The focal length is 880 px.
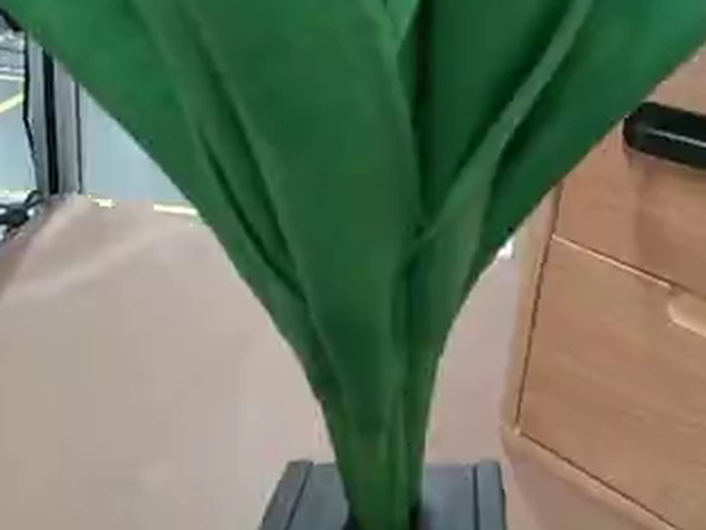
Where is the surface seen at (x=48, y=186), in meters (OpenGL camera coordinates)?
(-0.308, 0.081, -0.929)

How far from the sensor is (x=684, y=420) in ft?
1.65

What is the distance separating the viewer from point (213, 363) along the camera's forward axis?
69.4cm

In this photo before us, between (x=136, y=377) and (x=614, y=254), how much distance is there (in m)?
0.36

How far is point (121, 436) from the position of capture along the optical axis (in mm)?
603

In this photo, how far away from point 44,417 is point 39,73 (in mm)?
419

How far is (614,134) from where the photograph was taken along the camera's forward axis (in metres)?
0.50

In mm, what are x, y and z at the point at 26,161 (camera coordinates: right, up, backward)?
(-1158, 372, -3258)

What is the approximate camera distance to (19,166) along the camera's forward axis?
3.32 metres

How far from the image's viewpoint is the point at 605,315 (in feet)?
1.75

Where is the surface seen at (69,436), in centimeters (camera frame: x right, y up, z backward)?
(-18.4, -11.2, -60.1)

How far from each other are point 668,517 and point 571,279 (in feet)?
0.52

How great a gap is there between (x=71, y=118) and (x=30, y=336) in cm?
28.5

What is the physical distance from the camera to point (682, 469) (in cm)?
51.2

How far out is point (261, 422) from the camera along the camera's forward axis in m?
0.63

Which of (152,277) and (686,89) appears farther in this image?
(152,277)

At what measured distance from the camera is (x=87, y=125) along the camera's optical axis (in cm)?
94.6

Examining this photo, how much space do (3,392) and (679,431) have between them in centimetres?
45.6

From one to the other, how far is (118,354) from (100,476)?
0.15 m
